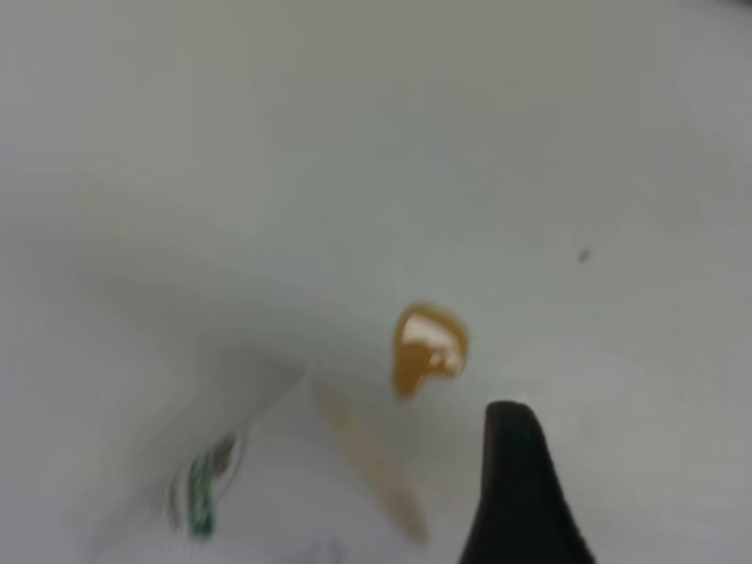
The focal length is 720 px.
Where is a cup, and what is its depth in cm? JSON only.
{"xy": [216, 495], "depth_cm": 34.8}
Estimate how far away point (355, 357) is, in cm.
36.1
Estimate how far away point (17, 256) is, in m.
0.353
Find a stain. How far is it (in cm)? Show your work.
Position in the image: (429, 347)
Endpoints: (394, 350), (468, 350)
Size in the image = 468 − 394 = 74 px
Actual size ≈ 3.7 cm
Depth = focal length × actual size ÷ size in the image = 720 × 3.7 ÷ 74 = 36.0 cm
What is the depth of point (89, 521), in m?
0.346
